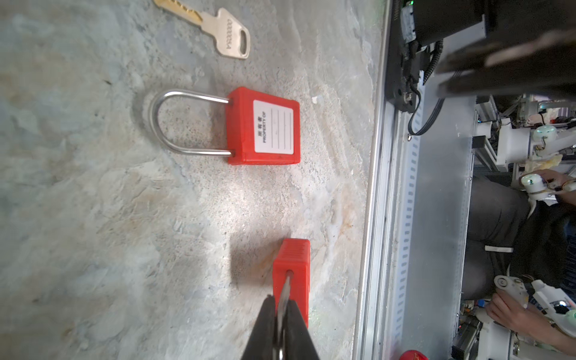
For the fingers to line up with the small key, the hand should shift 3 centimeters to the left.
The remaining forward travel before the fingers are even with the small key is 9 centimeters.
From the fingertips, the distance to the red padlock at (262, 116) comes to 9 centimeters.
